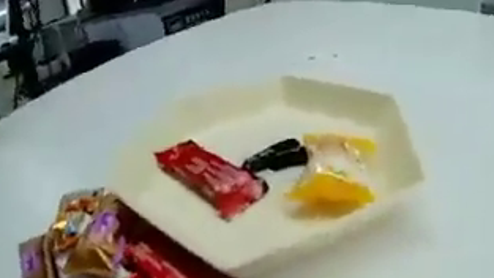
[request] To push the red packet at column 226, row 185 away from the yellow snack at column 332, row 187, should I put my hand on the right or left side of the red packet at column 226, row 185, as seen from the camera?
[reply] right
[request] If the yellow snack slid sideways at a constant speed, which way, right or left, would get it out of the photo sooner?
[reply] right
